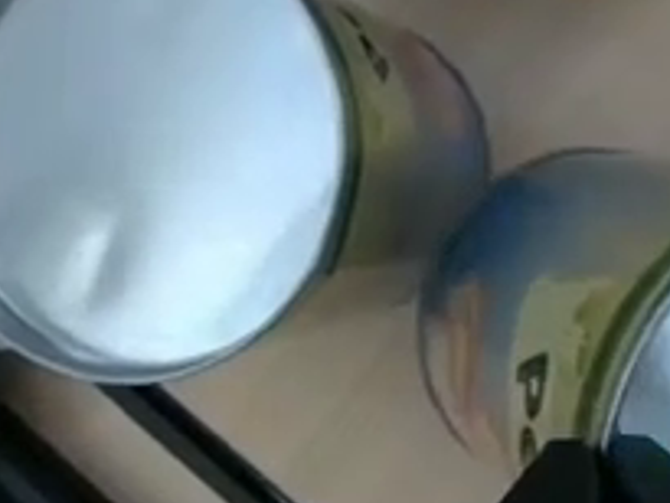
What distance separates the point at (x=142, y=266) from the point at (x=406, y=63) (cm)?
6.4 centimeters
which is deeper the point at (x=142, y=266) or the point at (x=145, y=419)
the point at (x=145, y=419)
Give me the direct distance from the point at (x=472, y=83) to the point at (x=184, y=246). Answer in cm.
10.5 centimeters
